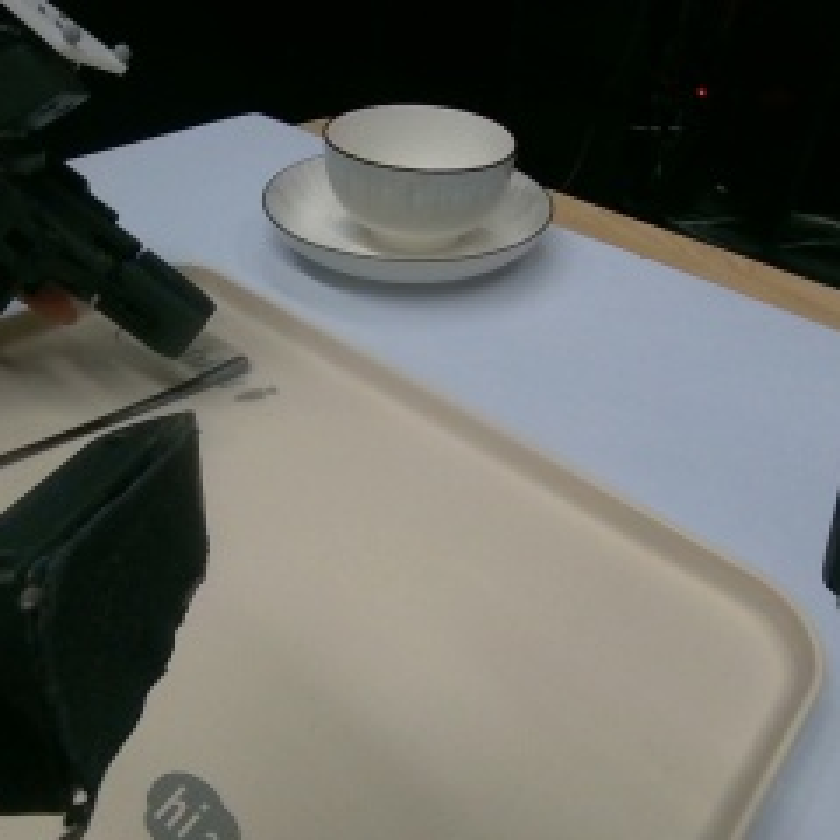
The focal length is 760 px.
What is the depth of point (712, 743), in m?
0.23
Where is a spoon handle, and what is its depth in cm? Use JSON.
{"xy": [232, 365], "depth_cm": 37.3}
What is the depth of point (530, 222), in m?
0.47
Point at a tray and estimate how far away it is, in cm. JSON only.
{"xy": [484, 663], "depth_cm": 24.9}
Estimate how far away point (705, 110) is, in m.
1.91
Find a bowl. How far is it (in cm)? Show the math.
Position in the image: (439, 173)
Edges: (330, 178), (509, 178)
Span in pixels = 509 - 330 = 179 px
True span ≈ 10.1 cm
Depth = focal length × true span / span in pixels = 760 × 10.1 / 179 = 42.9 cm
